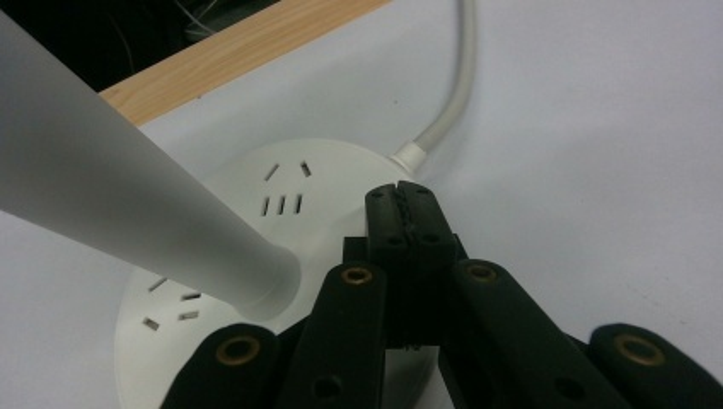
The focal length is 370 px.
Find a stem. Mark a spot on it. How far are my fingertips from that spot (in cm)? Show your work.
Where the fingertips would meet: pixel (393, 229), depth ~ 11.4 cm
Stem: pixel (111, 196), depth ~ 6.1 cm
Ahead = object depth - fingertip depth = 6.1 - 11.4 = -5.3 cm
Right of the fingertips ~ -5.1 cm
Down from the fingertips ~ -0.9 cm
Straight-line distance = sqrt(ahead**2 + right**2 + down**2) = sqrt((-5.3)**2 + (-5.1)**2 + (-0.9)**2) = 7.4 cm
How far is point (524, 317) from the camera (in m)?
0.06
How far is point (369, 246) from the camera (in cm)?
8.1
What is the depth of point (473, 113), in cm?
16.5
